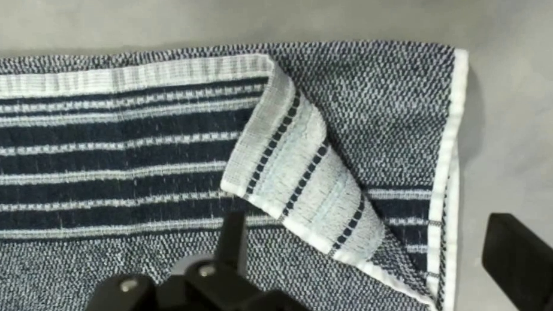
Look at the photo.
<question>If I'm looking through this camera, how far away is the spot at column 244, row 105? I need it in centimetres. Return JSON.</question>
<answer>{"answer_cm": 27.9}</answer>
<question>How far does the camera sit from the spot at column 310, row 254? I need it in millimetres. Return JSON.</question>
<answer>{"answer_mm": 312}</answer>
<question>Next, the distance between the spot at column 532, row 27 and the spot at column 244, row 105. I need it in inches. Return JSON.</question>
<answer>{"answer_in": 7.2}</answer>
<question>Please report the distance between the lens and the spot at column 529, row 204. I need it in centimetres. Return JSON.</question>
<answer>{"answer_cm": 29.5}</answer>
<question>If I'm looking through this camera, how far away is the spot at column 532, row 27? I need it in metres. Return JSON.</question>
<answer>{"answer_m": 0.269}</answer>
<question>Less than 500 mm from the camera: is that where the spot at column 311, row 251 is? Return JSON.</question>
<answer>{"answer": true}</answer>
